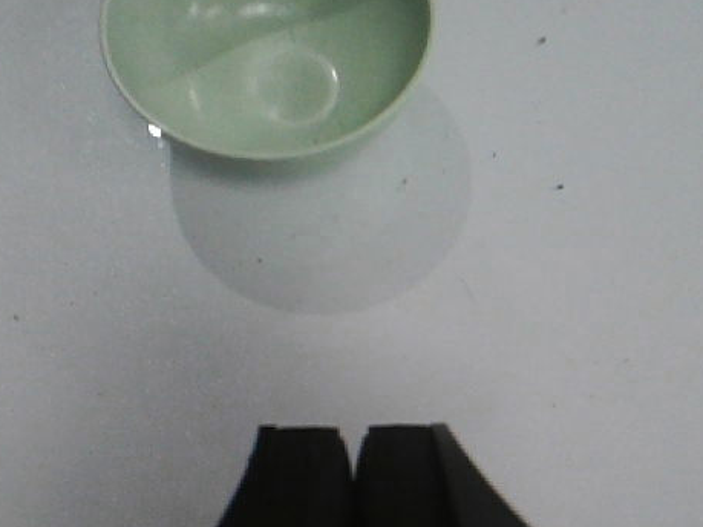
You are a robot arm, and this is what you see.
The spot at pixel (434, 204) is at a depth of 0.345 m.
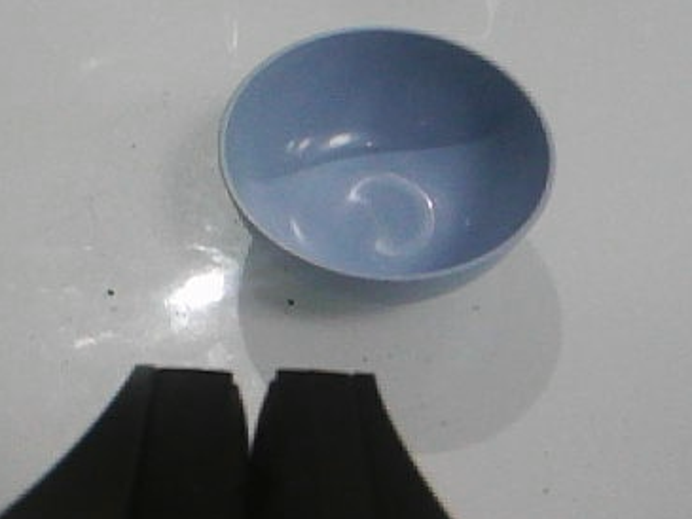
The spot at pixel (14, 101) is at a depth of 0.452 m.
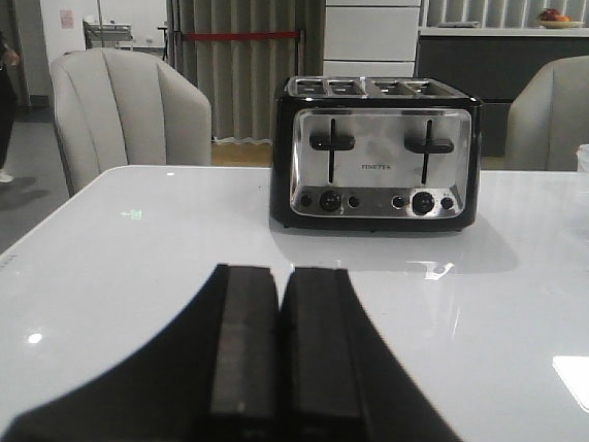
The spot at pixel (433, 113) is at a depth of 0.598 m.
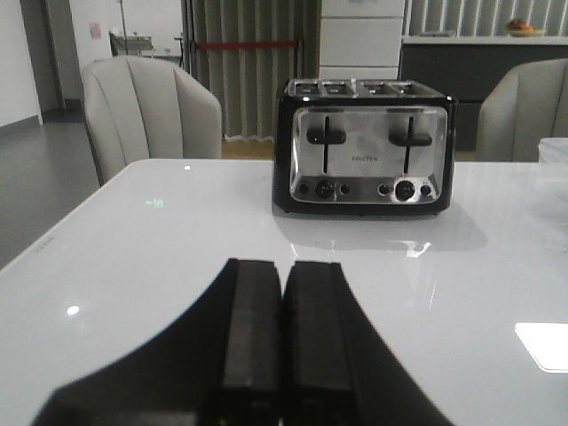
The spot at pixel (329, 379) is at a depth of 0.073 m.
